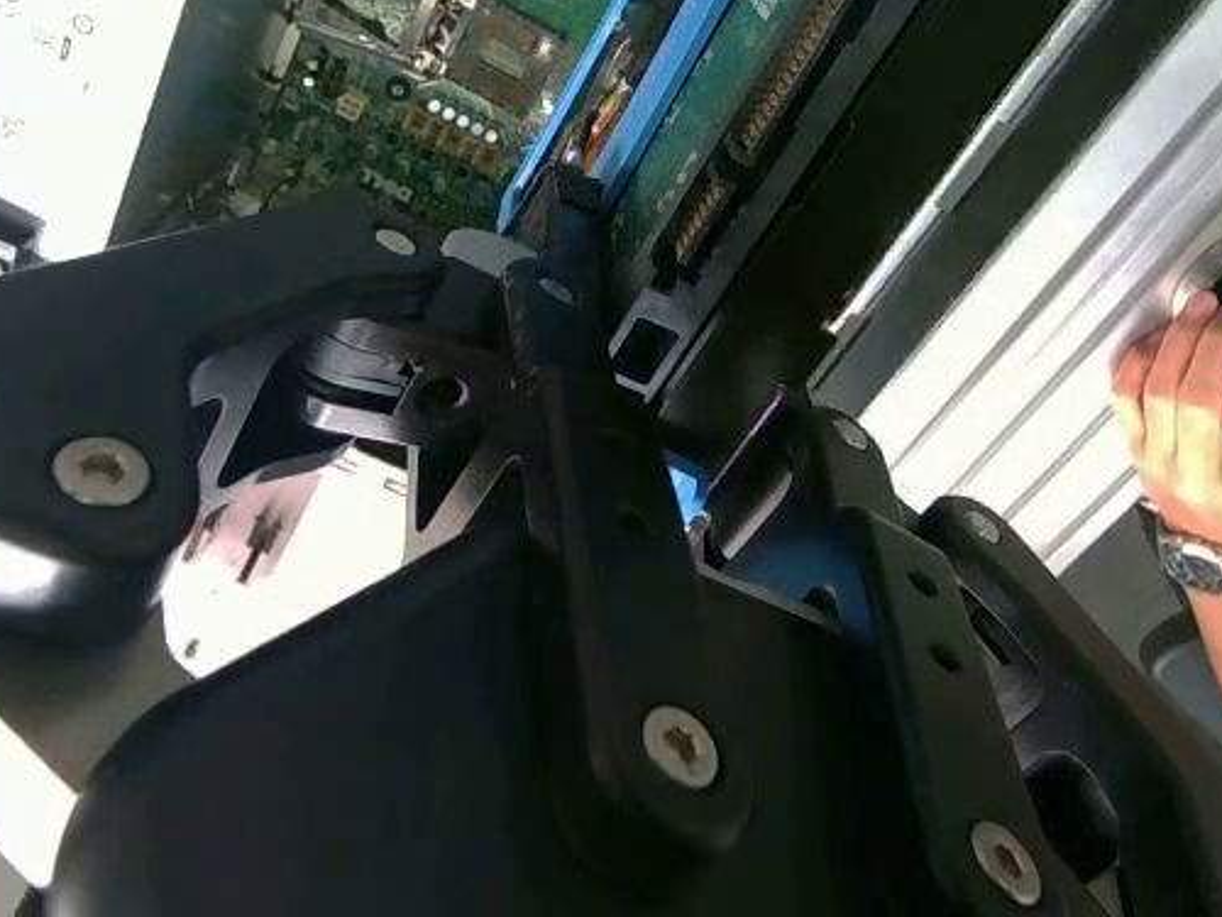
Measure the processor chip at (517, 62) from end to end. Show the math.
Physical size ≈ 4.3 cm
Edges: (462, 35), (548, 78)
Size in the image = √((548 − 462)² + (78 − 35)²) = 96 px
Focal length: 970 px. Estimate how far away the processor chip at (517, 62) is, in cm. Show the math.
Depth = focal length × physical size ÷ size in the image = 970 × 4.3 ÷ 96 = 43.4 cm
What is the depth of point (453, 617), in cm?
7.4
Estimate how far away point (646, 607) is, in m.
0.073
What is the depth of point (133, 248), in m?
0.089
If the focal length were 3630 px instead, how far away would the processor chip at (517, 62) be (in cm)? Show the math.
Depth = focal length × physical size ÷ size in the image = 3630 × 4.3 ÷ 96 = 162.6 cm
